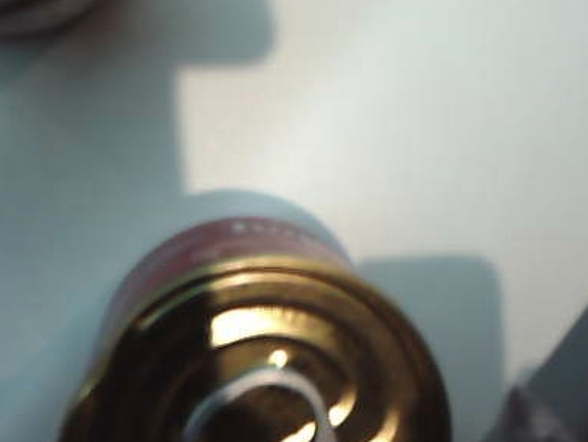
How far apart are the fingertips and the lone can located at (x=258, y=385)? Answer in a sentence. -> The lone can located at (x=258, y=385) sits 0.5 centimeters from the gripper's fingertips.
